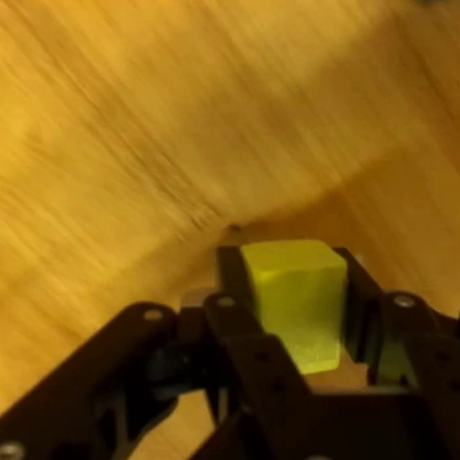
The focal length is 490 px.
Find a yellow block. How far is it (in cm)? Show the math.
Location: (296, 268)
Edge pixels: (291, 240), (310, 373)
Size in pixels = sqrt((310 - 291)**2 + (373 - 240)**2) = 134 px
Physical size ~ 4.3 cm
Depth = focal length * physical size / size in pixels = 490 * 4.3 / 134 = 15.7 cm
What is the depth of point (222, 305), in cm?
12.4
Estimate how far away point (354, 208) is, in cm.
18.9
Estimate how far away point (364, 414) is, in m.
0.09
